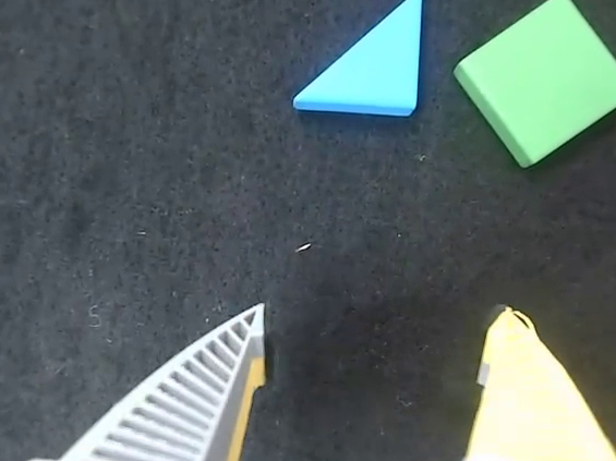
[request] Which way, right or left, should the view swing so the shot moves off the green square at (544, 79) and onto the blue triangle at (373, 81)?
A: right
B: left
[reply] B
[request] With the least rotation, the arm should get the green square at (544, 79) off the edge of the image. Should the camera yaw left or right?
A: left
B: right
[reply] A
